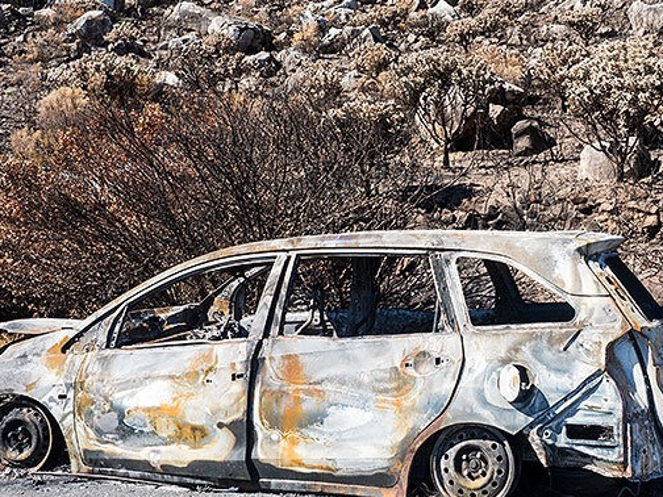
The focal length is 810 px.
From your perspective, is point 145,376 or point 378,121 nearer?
point 145,376

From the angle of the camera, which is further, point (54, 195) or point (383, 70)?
point (383, 70)

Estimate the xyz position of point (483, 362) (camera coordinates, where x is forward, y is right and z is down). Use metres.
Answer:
(4.46, 0.84, 0.63)

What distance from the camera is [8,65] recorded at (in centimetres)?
3179

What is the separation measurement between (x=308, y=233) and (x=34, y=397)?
5.74 m

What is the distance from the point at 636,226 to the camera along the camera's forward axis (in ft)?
44.5

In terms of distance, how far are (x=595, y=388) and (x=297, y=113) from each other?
28.2ft

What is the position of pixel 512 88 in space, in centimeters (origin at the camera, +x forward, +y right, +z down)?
(1880, 420, -371)

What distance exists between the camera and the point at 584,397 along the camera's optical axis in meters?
4.23

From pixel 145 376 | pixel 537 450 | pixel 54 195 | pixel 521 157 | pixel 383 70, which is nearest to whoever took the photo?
pixel 537 450

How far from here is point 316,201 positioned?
10764mm

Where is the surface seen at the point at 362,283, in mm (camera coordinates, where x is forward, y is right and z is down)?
(5650, 216, 242)

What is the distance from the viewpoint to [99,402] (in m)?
5.22

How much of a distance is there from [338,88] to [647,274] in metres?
11.2

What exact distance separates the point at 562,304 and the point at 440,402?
1.23 meters

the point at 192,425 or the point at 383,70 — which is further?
the point at 383,70

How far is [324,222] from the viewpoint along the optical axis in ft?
35.4

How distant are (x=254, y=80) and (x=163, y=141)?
15.0 metres

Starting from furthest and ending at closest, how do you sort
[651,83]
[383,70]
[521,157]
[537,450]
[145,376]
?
[383,70] → [521,157] → [651,83] → [145,376] → [537,450]

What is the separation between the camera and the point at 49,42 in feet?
108

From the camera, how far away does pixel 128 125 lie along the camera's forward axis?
1105 cm

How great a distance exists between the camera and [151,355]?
205 inches

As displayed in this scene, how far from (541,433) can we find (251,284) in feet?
17.5
